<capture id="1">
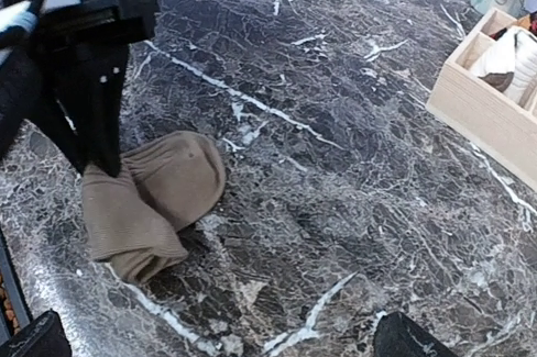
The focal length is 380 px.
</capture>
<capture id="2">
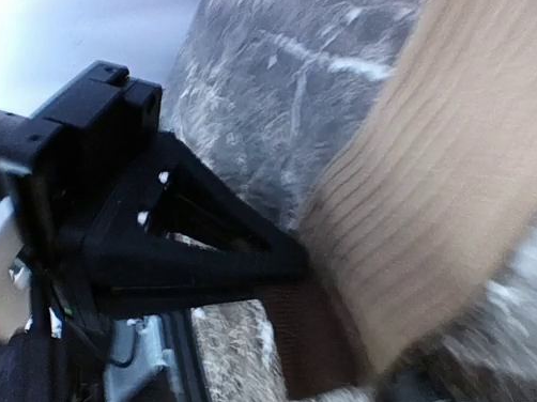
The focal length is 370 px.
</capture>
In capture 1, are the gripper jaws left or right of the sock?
right
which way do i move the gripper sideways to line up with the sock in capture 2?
right
